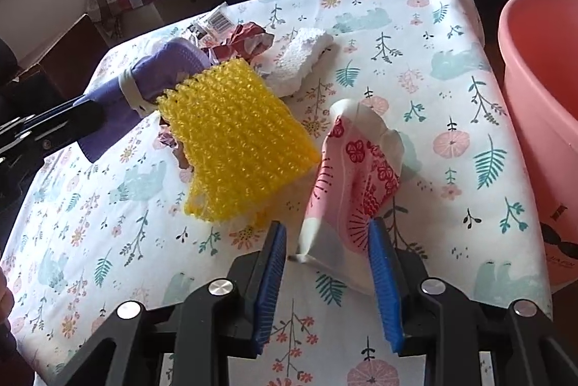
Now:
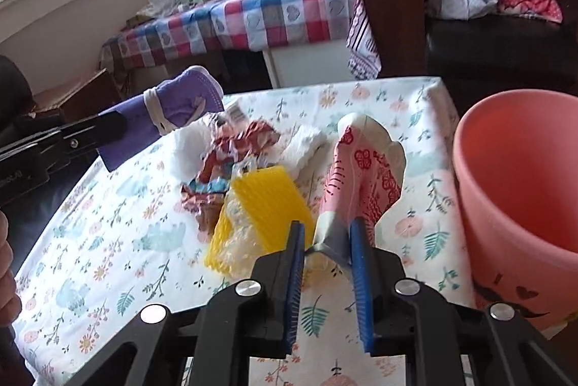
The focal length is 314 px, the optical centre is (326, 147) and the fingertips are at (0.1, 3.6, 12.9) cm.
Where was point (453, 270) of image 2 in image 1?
[518, 203]
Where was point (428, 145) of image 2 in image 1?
[462, 42]
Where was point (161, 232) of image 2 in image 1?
[140, 177]
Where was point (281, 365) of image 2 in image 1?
[292, 348]
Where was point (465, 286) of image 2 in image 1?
[533, 225]
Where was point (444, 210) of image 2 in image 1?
[495, 120]
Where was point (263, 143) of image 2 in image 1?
[251, 48]
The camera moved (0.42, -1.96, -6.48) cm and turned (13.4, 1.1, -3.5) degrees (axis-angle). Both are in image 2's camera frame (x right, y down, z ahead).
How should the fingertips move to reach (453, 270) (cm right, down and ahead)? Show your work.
Match in image 1: (518, 203)
Lens distortion: too large to triangulate
Depth by eye ~ 19.1 cm
Right of the camera ~ 8.7 cm
Down from the camera ~ 8.4 cm
Offset = (right, down, depth) - fingertips = (8.7, 8.4, 19.1) - (0.1, 3.6, 12.9) = (8.6, 4.8, 6.2) cm
Between the fingers? no
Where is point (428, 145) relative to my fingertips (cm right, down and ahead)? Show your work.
Match in image 1: (462, 42)
Lens distortion: too large to triangulate
Depth by eye ~ 29.9 cm
Right of the camera ~ 10.1 cm
Down from the camera ~ -0.3 cm
Offset = (right, down, depth) - fingertips = (10.1, -0.3, 29.9) - (0.1, 3.6, 12.9) = (10.0, -3.9, 17.0) cm
Between the fingers? no
